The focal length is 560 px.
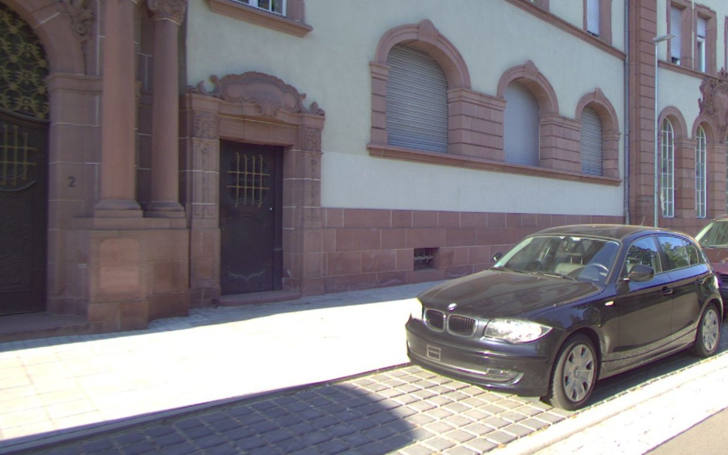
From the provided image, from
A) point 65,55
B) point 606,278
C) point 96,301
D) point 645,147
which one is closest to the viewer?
point 606,278

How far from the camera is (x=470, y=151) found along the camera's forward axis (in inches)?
487

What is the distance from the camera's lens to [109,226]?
6.65 metres

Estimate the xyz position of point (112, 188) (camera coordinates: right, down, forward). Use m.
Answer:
(-2.92, -0.44, 6.76)

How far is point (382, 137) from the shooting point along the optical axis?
1058 cm

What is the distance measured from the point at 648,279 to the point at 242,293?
5990 millimetres

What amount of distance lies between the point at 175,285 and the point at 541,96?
1130 centimetres

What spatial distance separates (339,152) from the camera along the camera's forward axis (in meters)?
9.95

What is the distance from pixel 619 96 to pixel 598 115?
1093 millimetres

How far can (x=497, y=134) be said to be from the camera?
43.0ft

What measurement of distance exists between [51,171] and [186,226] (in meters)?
1.75

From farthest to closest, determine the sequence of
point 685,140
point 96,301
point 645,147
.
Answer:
point 685,140, point 645,147, point 96,301

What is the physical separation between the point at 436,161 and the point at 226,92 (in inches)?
191

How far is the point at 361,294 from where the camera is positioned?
9355 mm

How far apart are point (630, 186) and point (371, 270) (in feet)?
38.5

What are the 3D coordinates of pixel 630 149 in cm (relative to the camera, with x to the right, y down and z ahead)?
(888, -248, 1803)

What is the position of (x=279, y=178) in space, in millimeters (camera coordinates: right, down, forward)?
(-1394, -805, 9491)

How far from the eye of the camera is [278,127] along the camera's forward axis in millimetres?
9141

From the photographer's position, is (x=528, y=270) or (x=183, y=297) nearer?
(x=528, y=270)

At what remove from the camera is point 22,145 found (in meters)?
7.10

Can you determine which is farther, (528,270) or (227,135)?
(227,135)

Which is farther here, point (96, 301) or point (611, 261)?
point (96, 301)

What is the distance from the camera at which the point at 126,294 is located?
674 cm
